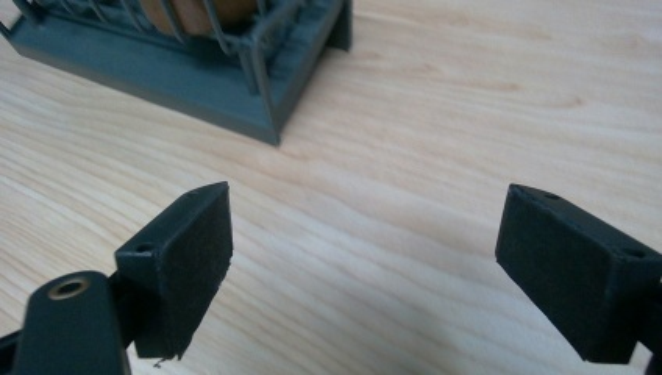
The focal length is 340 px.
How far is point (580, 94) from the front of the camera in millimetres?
187

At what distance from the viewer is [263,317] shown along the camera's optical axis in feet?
0.421

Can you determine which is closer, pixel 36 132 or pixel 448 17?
pixel 36 132

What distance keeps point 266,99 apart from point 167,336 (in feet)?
0.382

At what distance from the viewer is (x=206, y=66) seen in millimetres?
191

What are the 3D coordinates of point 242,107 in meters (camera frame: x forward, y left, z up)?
(0.177, 0.046, 0.042)

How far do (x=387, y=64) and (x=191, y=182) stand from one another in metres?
0.137

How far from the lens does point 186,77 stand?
0.192m

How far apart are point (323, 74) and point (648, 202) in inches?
6.88

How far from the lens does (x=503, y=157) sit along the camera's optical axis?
16.5cm

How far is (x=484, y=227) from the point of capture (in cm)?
14.4

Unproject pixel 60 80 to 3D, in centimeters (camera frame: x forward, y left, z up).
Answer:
(23.0, 18.4, 7.3)

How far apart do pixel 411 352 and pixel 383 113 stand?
0.121 metres

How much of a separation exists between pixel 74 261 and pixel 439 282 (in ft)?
0.512

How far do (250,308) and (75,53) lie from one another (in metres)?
0.209

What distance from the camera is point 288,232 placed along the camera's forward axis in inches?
5.88

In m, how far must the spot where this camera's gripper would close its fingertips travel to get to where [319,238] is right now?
0.040

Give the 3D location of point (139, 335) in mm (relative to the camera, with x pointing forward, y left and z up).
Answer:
(64, 36, -28)

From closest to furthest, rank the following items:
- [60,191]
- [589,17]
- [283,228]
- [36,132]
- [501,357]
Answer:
[501,357] < [283,228] < [60,191] < [36,132] < [589,17]

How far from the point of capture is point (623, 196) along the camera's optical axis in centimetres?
14.8

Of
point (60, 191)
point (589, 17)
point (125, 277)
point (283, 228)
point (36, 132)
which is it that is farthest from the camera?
point (589, 17)

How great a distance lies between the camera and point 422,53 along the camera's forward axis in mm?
218

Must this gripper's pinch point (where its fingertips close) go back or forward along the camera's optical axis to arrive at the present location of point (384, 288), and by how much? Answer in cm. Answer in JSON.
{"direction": "forward", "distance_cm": 1.9}

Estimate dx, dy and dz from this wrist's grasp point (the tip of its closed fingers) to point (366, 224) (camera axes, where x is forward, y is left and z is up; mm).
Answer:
(36, -7, -10)

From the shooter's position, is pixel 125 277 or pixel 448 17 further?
pixel 448 17

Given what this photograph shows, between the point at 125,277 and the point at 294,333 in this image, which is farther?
the point at 294,333

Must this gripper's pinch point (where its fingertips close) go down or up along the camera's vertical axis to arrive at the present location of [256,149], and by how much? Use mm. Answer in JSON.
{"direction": "up", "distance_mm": 27}
